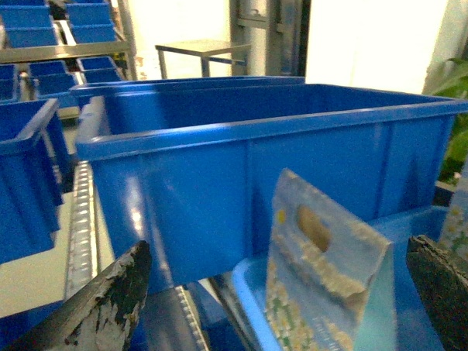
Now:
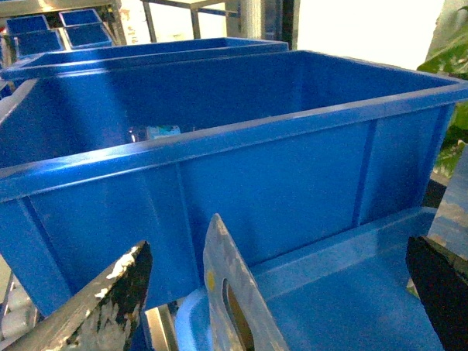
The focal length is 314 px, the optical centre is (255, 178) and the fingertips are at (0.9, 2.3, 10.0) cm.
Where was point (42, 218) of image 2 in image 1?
[146, 172]
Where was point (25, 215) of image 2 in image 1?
[137, 168]
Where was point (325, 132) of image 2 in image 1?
[355, 128]
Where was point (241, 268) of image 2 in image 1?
[313, 191]
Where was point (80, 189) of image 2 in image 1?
[179, 152]
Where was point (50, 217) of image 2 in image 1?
[152, 172]
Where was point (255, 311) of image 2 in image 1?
[331, 211]
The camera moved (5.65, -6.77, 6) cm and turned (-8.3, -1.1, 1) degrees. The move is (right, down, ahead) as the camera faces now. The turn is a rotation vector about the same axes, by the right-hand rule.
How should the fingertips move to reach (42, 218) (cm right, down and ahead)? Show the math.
Match in image 1: (146, 172)
Lens distortion: small
Without the rotation = (146, 172) rotated by (8.3, 1.1, -1) degrees = (151, 128)
Parallax in x = 151 - 42 = 109 px
Pixels from centre = 151 - 255 = -104 px
Depth = (focal length * move right - pixels from centre * move ahead) / parallax = (314 * 5.65 - (-104) * 6) / 109 = (1774.1 - (-624)) / 109 = 2398.1 / 109 = 22.0 cm
Right of the camera ~ -15.2 cm
Down from the camera ~ 2.8 cm
Offset = (right, down, depth) - fingertips = (-15.2, 2.8, 22.0) - (0.9, 2.3, 10.0) = (-16.1, 0.5, 12.0) cm
Between the fingers? no
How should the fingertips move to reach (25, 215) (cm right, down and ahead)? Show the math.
Match in image 1: (137, 168)
Lens distortion: small
Without the rotation = (137, 168) rotated by (8.3, 1.1, -1) degrees = (142, 124)
Parallax in x = 142 - 25 = 117 px
Pixels from centre = 142 - 255 = -113 px
Depth = (focal length * move right - pixels from centre * move ahead) / parallax = (314 * 5.65 - (-113) * 6) / 117 = (1774.1 - (-678)) / 117 = 2452.1 / 117 = 21.0 cm
Right of the camera ~ -15.6 cm
Down from the camera ~ 2.5 cm
Offset = (right, down, depth) - fingertips = (-15.6, 2.5, 21.0) - (0.9, 2.3, 10.0) = (-16.5, 0.2, 11.0) cm
Between the fingers? no
